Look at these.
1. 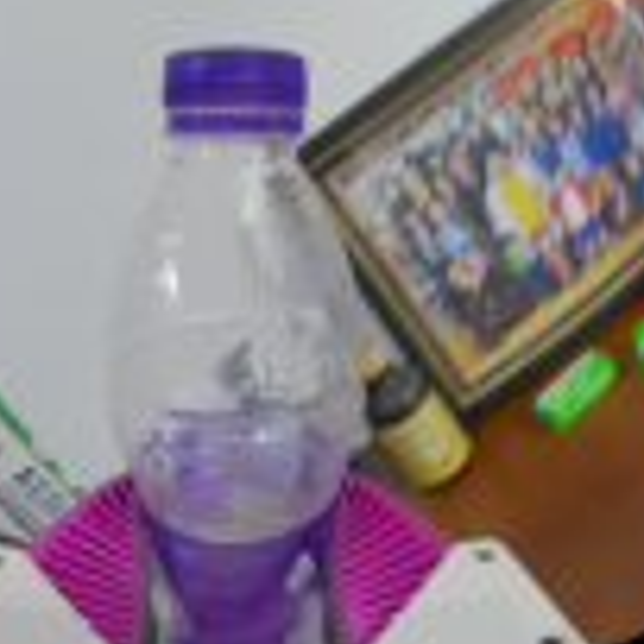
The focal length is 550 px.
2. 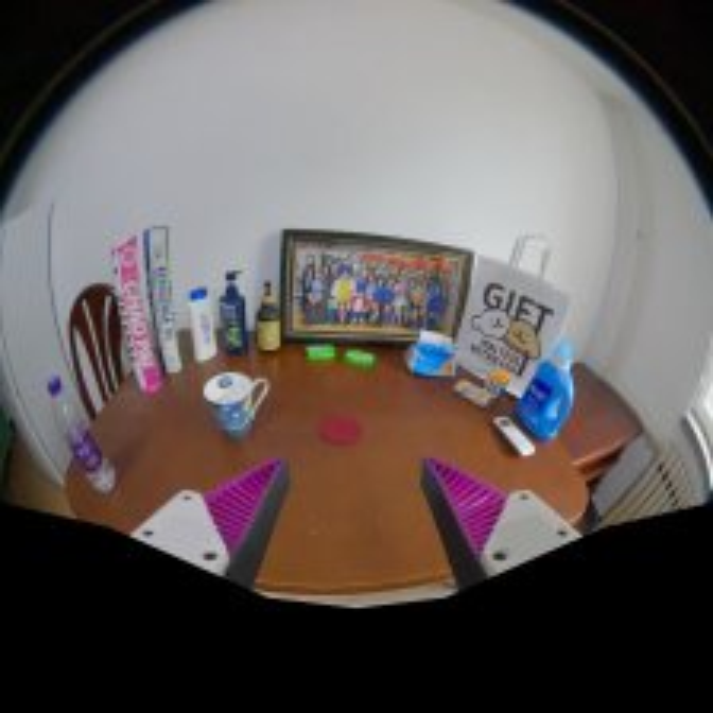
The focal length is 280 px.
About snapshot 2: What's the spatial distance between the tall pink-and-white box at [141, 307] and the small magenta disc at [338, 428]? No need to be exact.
Roughly 529 millimetres
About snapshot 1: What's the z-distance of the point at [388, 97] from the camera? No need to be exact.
Roughly 504 millimetres
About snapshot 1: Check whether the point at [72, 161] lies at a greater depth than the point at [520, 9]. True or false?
True
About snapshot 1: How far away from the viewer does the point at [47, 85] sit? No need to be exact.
Roughly 528 millimetres
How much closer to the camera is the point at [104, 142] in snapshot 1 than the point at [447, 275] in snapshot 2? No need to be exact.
290 millimetres
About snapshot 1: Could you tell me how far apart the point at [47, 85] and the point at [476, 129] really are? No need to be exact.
Roughly 476 millimetres
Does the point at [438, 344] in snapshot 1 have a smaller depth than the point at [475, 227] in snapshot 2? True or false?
True
